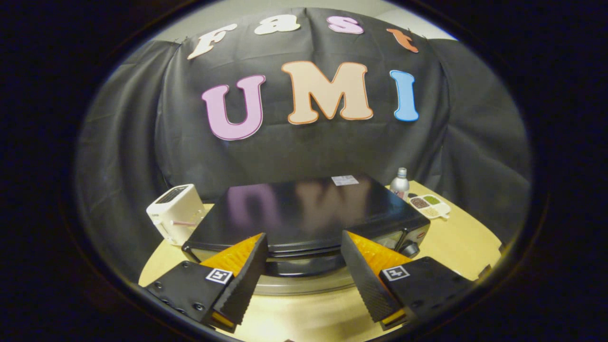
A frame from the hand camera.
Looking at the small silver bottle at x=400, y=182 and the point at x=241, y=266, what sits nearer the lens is the point at x=241, y=266.
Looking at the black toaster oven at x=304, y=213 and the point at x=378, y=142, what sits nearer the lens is the black toaster oven at x=304, y=213.
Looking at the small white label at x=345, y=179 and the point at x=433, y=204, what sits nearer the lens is the small white label at x=345, y=179.
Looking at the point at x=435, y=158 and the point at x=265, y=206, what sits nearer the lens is the point at x=265, y=206.
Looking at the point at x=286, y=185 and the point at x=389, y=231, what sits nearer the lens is the point at x=389, y=231.
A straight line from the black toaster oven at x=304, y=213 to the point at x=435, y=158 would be 93.2 cm long.
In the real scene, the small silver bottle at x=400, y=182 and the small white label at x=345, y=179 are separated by 20.2 cm, point to point.
